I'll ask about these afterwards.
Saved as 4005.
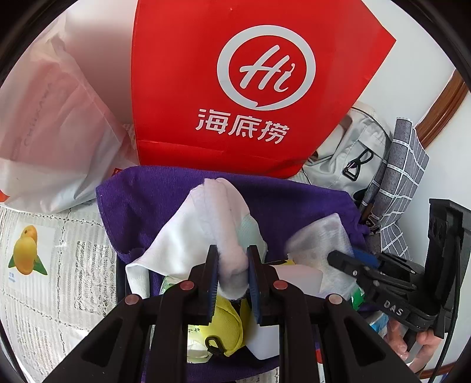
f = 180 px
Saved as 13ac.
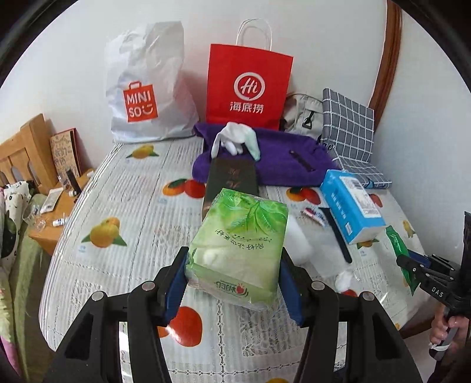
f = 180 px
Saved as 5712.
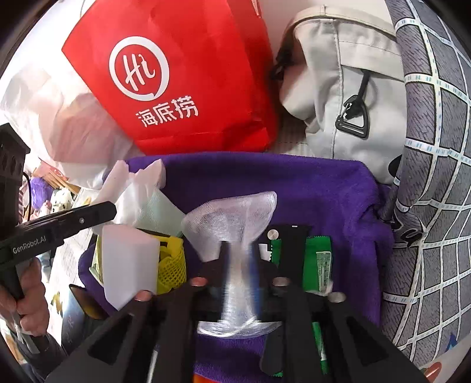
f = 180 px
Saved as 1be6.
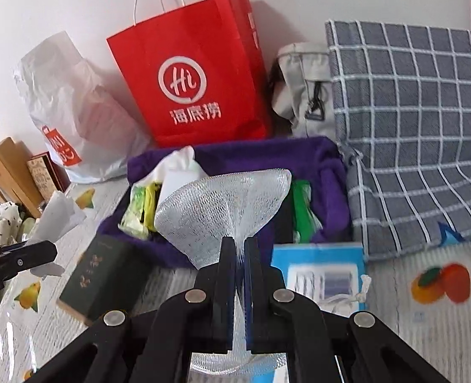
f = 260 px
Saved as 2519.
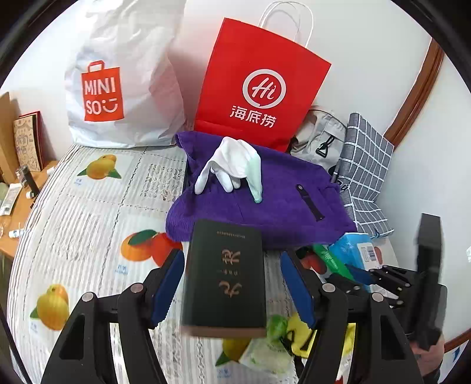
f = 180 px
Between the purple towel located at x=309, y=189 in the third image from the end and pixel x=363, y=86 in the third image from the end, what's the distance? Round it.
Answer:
approximately 11 centimeters
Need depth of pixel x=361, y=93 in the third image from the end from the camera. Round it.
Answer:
approximately 11 centimeters
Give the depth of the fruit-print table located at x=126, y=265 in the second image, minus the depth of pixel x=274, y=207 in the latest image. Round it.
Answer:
-10 centimeters
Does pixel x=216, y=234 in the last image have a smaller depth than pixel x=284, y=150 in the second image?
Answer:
yes
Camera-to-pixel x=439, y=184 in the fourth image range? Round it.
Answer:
approximately 28 centimeters
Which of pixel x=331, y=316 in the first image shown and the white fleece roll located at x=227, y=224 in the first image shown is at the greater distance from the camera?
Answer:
the white fleece roll located at x=227, y=224 in the first image shown
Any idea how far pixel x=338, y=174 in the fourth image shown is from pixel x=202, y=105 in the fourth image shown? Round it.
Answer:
approximately 25 centimeters
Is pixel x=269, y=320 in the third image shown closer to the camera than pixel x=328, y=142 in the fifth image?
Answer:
yes
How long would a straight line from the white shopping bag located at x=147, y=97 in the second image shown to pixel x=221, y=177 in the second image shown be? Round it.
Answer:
approximately 28 centimeters
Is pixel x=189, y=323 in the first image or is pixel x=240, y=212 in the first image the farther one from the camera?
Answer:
pixel x=240, y=212 in the first image
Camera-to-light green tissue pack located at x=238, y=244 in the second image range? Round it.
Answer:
approximately 10 centimeters
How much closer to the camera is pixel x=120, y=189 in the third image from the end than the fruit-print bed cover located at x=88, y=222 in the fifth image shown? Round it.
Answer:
3 centimeters
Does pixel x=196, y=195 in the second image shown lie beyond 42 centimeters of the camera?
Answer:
no
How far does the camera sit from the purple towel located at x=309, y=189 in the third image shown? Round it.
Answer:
approximately 17 centimeters
